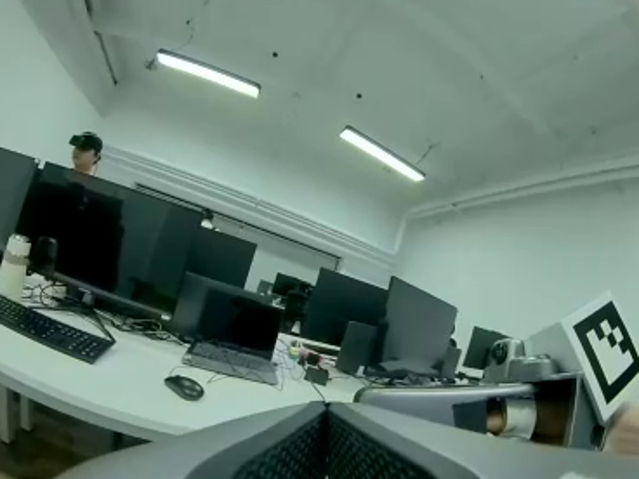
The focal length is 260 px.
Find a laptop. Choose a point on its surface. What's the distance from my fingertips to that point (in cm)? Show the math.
Where the fingertips would meet: at (341, 400), depth ≈ 11.0 cm
Laptop: at (237, 332), depth ≈ 97.5 cm
Forward = object depth - fingertip depth = 97.5 - 11.0 = 86.5 cm
Right of the fingertips ≈ -34.3 cm
Down from the fingertips ≈ 15.0 cm
Total distance = √(forward² + right² + down²) = √(86.5² + (-34.3)² + 15.0²) = 94.3 cm
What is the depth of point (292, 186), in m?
3.592
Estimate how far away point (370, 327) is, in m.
1.203
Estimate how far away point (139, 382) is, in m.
0.515
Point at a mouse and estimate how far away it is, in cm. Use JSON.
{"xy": [186, 387], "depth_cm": 54.7}
